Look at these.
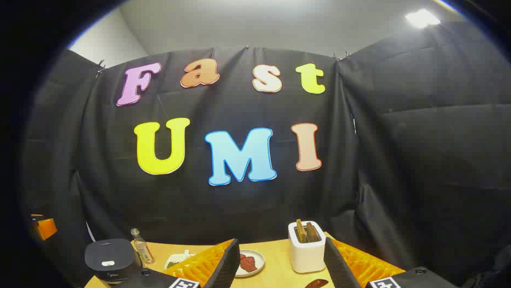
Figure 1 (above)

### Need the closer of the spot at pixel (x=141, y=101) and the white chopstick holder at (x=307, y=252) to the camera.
Should be the white chopstick holder at (x=307, y=252).

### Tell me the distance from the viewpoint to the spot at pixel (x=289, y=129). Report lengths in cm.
Looks like 103.3 centimetres.

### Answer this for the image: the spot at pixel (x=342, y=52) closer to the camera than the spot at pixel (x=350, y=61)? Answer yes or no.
no

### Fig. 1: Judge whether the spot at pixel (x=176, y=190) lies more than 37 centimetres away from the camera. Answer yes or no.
yes

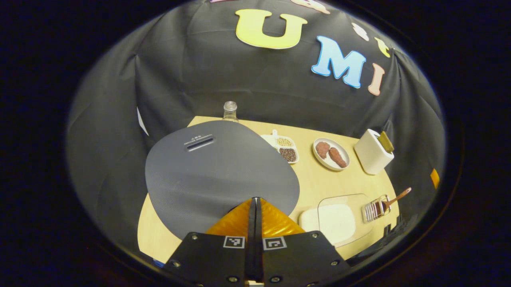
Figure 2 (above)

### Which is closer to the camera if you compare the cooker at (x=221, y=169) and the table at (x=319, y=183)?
That's the cooker.

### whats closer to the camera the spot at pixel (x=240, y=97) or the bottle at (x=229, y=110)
That would be the bottle at (x=229, y=110).

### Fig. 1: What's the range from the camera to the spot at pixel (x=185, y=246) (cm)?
Depth: 72.3 centimetres.

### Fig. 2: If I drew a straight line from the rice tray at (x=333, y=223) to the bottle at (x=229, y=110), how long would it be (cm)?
Approximately 52.9 centimetres.

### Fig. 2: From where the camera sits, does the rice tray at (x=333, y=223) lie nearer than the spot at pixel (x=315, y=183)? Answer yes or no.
yes

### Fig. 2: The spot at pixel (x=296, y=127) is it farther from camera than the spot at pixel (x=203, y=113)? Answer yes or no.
yes

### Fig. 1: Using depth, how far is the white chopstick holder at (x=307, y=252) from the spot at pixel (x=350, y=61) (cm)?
About 148.8 centimetres.

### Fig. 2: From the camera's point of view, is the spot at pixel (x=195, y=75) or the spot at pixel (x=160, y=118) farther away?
The spot at pixel (x=160, y=118) sits farther back.

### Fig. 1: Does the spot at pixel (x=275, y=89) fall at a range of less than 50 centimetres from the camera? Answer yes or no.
no

